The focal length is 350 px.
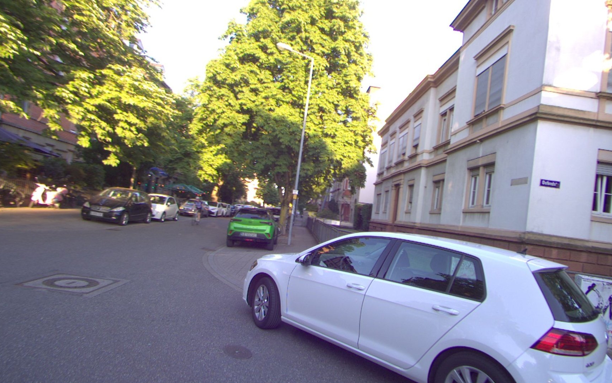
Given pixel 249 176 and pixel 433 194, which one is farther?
pixel 249 176

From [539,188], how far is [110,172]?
26.4 m

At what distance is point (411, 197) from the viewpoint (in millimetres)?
22163

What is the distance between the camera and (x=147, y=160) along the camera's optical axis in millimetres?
22809

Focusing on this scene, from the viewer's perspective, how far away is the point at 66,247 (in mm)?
8447

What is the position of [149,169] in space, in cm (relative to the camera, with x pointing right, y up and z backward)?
(-1208, 164, -2750)

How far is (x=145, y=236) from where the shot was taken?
1324 cm

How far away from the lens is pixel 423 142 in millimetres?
20861

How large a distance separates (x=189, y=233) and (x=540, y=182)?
13.7 metres

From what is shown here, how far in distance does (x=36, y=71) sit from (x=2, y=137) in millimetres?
8390

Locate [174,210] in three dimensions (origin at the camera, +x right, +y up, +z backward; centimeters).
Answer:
(-804, -113, -2164)

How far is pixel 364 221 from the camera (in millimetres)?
35232

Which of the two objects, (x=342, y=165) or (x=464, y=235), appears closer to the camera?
(x=464, y=235)

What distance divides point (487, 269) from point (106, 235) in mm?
12308

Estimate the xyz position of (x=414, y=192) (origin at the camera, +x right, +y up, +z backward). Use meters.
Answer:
(6.60, -0.09, -21.17)

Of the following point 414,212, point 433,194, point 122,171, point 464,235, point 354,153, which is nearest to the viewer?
point 464,235

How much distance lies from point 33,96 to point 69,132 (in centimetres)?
2222

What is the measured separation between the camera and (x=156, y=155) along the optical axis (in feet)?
89.2

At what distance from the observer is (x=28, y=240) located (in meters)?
8.82

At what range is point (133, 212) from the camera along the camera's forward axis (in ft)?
53.5

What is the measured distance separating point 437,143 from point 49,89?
1752 cm

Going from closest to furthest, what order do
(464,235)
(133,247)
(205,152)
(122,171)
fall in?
(133,247), (464,235), (122,171), (205,152)

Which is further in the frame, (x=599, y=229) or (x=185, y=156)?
(x=185, y=156)
